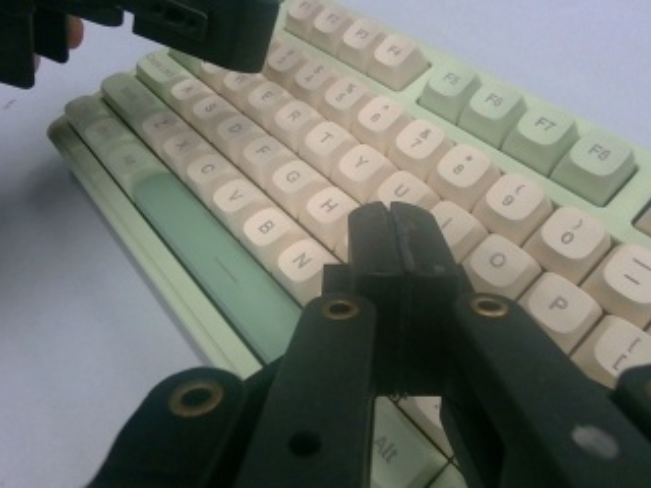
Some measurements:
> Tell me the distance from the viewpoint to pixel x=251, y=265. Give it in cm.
Roughly 14.0 cm from the viewpoint.
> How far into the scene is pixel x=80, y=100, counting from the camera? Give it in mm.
Somewhere near 204 mm.
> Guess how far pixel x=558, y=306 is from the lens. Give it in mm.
Approximately 110 mm.
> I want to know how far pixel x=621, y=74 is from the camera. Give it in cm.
Maybe 19.4 cm.
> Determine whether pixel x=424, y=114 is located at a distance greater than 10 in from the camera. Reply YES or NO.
NO.
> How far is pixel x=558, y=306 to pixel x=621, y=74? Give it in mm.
I get 148 mm.
